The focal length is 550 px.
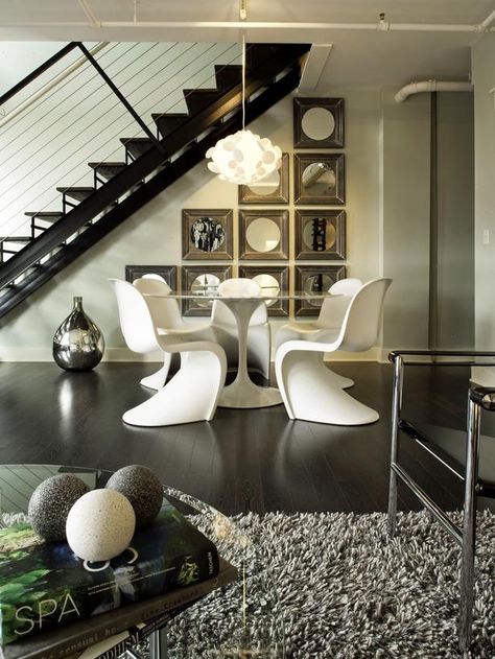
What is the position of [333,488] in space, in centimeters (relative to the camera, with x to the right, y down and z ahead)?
(34, 63, 218)

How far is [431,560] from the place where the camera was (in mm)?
1533

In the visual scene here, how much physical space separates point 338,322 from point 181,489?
260 cm

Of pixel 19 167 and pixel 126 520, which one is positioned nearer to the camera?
pixel 126 520

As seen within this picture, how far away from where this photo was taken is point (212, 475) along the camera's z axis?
2.32m

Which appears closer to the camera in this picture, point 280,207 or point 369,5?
point 369,5

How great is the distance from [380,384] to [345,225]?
2.12 m

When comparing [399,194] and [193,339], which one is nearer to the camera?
[193,339]

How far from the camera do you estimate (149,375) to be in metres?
5.02

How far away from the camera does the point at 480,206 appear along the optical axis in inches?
175

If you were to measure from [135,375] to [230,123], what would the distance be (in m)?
2.75

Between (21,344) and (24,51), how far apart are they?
326cm

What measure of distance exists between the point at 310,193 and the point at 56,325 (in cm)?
309

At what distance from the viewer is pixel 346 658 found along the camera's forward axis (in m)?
1.14

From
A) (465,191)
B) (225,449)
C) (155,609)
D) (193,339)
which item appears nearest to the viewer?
(155,609)

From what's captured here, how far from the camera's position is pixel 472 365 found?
1615mm

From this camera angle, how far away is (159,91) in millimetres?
6078

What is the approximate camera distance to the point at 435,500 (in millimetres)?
2055

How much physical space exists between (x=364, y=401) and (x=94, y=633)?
339 cm

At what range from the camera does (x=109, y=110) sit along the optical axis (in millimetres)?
5953

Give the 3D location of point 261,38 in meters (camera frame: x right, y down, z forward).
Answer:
(0.12, -2.42, 4.55)

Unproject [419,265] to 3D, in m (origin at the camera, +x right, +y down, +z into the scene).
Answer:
(1.82, -0.67, 5.82)

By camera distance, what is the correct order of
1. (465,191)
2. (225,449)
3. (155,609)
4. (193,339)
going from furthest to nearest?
(465,191), (193,339), (225,449), (155,609)
